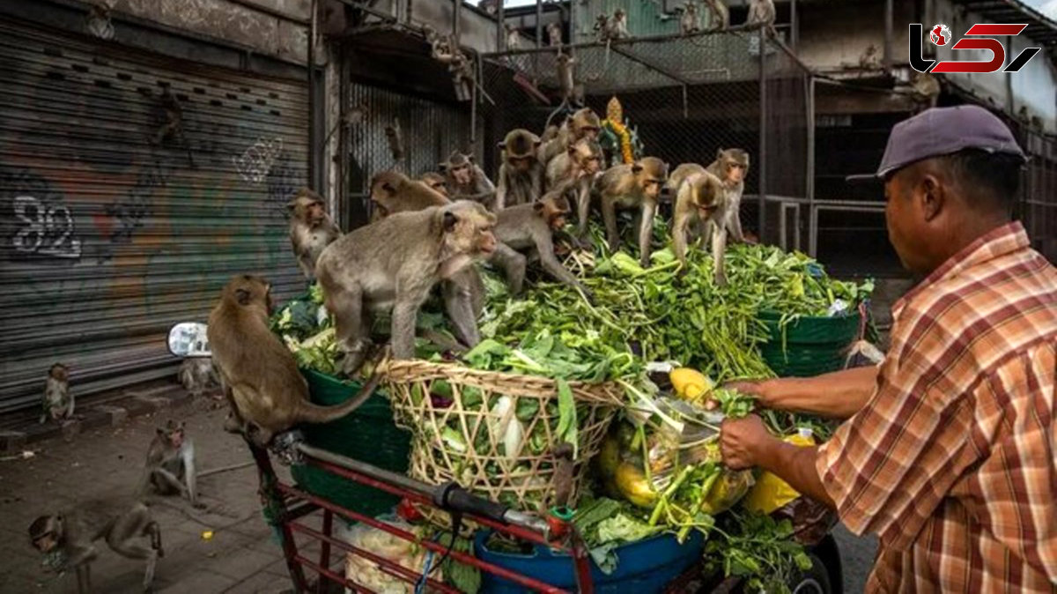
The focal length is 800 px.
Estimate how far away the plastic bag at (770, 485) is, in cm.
269.9
